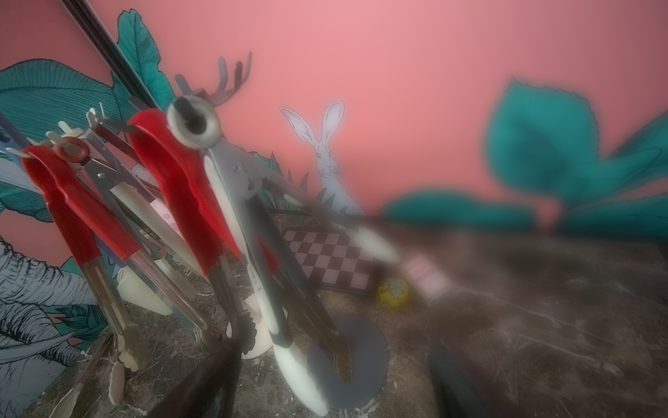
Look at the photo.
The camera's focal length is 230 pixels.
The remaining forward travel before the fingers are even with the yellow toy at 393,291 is 0.279 metres.
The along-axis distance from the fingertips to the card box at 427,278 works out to 0.285 metres.
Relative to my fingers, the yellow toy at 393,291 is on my right.
